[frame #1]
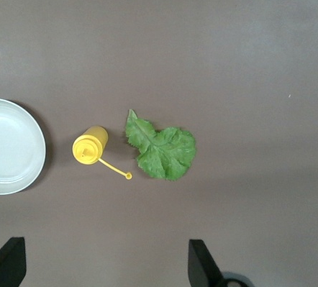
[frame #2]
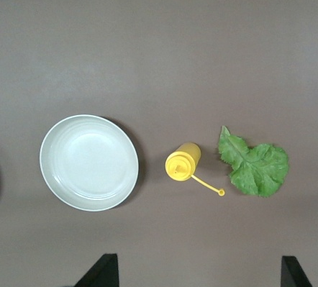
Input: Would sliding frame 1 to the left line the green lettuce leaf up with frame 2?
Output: no
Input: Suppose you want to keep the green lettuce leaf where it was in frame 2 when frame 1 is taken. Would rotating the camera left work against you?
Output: no
